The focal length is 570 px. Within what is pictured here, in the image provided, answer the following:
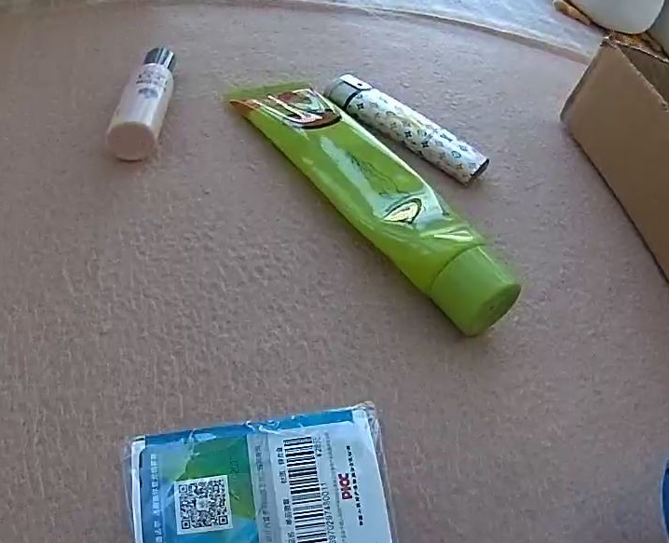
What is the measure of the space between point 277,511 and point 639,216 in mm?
279

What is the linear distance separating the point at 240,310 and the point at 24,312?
0.258ft

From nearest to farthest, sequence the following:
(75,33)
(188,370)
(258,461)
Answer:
1. (258,461)
2. (188,370)
3. (75,33)

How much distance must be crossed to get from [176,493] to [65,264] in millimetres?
117

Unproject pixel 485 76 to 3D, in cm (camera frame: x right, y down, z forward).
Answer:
(10.3, -13.7, 37.1)

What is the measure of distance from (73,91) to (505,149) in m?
0.233

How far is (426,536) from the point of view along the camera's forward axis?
0.168m

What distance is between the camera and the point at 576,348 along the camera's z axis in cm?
23.6

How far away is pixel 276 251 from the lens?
22.6 centimetres

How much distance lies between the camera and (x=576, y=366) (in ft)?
0.753

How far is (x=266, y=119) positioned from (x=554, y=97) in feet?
0.756

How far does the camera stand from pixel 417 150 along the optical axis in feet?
0.932

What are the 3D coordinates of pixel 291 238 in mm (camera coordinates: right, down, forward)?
(-17, -13, 232)

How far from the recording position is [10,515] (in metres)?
0.140

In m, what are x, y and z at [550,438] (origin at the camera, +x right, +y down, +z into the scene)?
(0.084, 0.059, 0.203)

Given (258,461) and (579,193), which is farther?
(579,193)

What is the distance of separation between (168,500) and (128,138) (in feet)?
0.544

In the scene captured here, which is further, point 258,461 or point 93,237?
point 93,237

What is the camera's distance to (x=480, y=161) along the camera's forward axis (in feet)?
0.922

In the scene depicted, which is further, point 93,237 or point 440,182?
point 440,182

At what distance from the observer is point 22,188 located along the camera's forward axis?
0.725 feet

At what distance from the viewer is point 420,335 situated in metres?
0.217

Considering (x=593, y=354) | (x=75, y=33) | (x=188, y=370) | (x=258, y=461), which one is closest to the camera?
(x=258, y=461)
